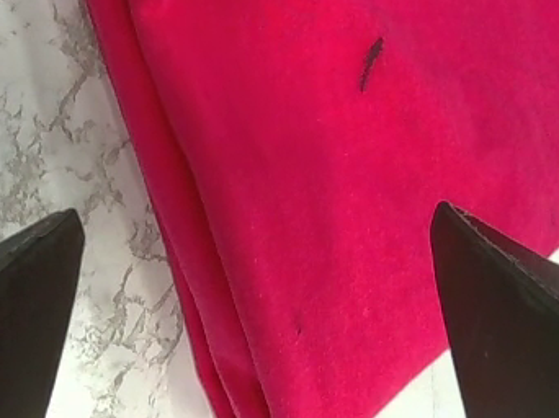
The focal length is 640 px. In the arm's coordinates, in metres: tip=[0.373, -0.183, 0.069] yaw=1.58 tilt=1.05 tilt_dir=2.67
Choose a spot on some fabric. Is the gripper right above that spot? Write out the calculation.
Fabric: at (344, 44)
Going straight down, the gripper lands at: (182, 214)
Offset right in the image ≈ 0.053 m
Offset up in the image ≈ 0.050 m
Image right, in the arm's axes = (cos(yaw), sin(yaw)) = (cos(1.58), sin(1.58)) = (-0.009, 1.000)
Image up, in the arm's axes = (-sin(yaw), cos(yaw)) = (-1.000, -0.009)
Move = offset right × image right + offset up × image up = 0.053 × (-0.009, 1.000) + 0.050 × (-1.000, -0.009) = (-0.050, 0.053) m
New position = tip + move = (0.373, -0.183) + (-0.050, 0.053) = (0.323, -0.130) m
Distance to move = √((-0.050)² + 0.053²) = 0.073 m
Lined up (within 0.02 m)? 0.073 ≥ 0.02, so no
